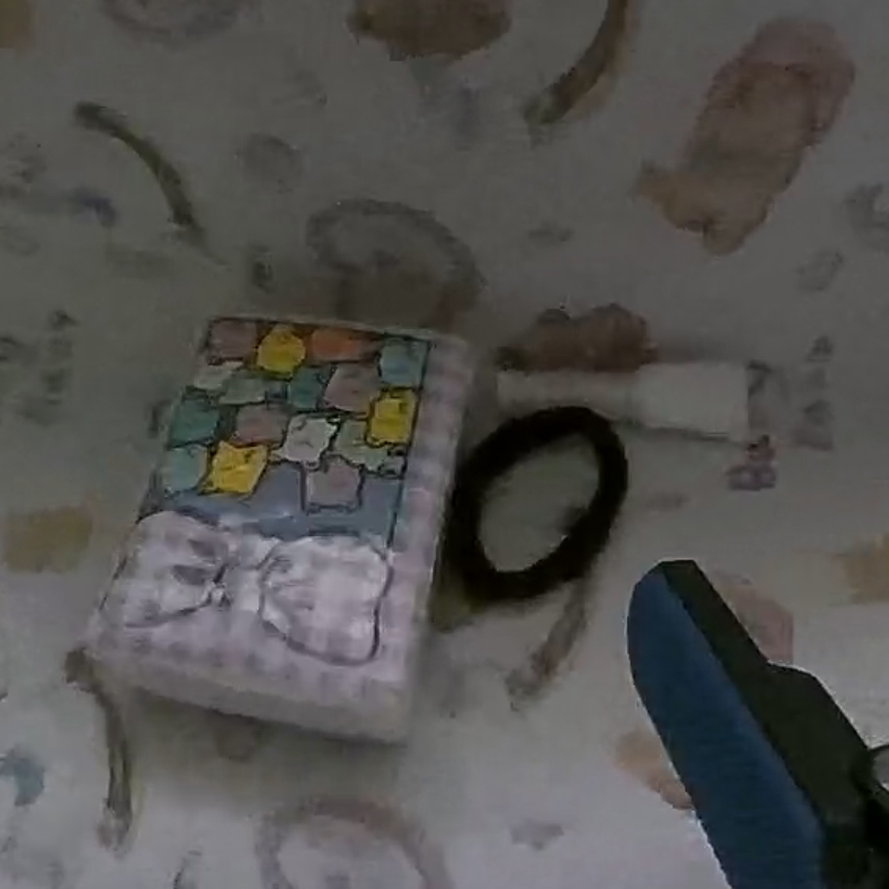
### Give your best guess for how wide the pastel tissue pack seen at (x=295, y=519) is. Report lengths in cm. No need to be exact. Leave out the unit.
5

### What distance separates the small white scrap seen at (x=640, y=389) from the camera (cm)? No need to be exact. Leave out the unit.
19

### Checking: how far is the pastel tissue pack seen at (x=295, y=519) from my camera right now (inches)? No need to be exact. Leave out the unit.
6

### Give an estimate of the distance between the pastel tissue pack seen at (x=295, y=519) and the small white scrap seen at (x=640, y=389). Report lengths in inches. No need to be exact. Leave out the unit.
3

